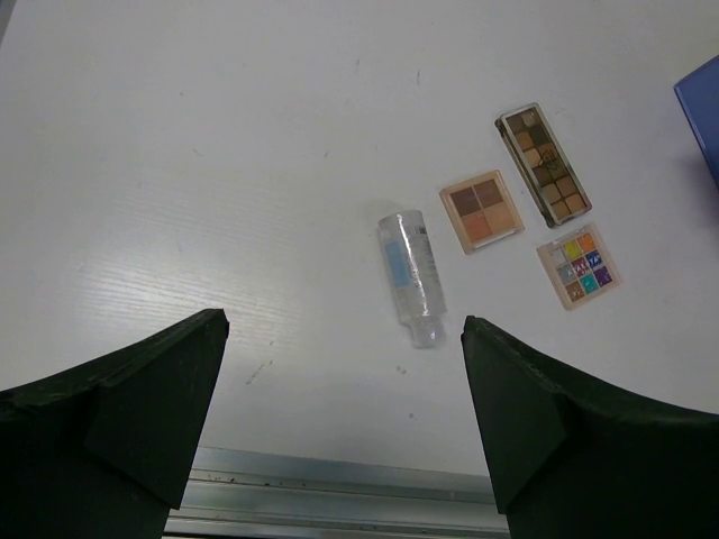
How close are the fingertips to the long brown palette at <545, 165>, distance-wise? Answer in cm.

approx. 39 cm

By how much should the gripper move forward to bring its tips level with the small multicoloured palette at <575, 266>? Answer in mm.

approx. 211 mm

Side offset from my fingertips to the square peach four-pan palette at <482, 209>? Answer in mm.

125 mm right

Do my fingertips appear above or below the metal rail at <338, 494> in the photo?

above

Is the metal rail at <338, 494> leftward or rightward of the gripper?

left

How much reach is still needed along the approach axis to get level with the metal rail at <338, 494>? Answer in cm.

approx. 1 cm

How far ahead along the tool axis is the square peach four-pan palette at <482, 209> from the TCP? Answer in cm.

approx. 24 cm

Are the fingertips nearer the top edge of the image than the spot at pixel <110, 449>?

yes

